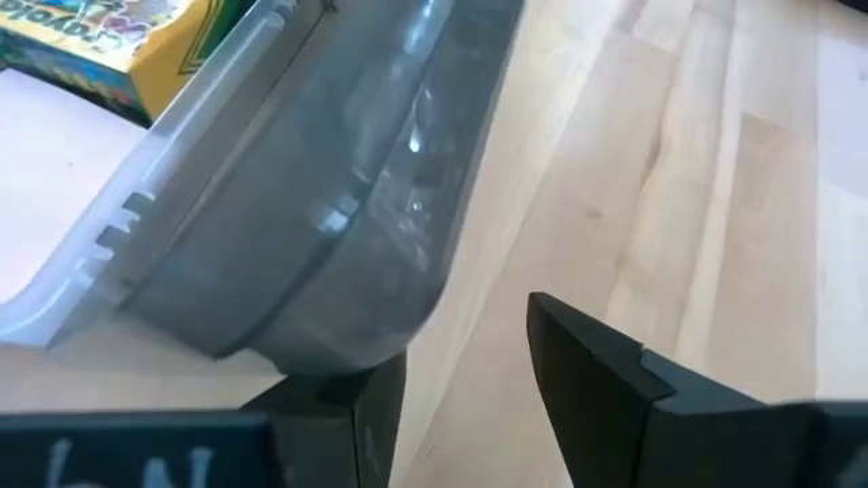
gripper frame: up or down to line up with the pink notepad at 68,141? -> up
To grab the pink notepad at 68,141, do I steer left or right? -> left
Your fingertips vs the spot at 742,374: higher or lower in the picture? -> higher
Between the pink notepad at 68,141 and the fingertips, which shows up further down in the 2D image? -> the fingertips
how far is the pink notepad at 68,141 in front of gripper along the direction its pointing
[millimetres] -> 93
